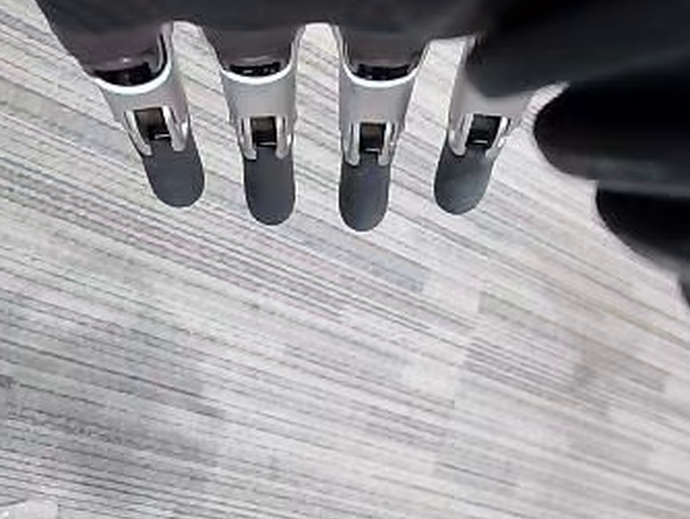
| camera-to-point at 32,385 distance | 21.4 inches |
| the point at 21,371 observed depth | 21.3 inches |
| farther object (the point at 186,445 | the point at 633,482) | The point at 633,482 |
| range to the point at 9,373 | 21.1 inches |
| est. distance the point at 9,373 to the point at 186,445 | 6.6 inches |
